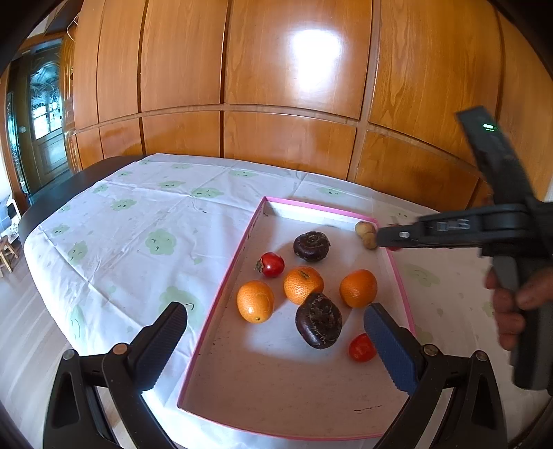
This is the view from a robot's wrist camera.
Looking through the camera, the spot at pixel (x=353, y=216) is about 0.32 m away.
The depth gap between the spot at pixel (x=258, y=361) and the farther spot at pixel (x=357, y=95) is 0.23 m.
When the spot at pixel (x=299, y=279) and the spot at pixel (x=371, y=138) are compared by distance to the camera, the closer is the spot at pixel (x=299, y=279).
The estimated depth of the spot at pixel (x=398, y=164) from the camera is 0.45 m.
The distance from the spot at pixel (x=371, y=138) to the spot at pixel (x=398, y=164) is 0.10 m.
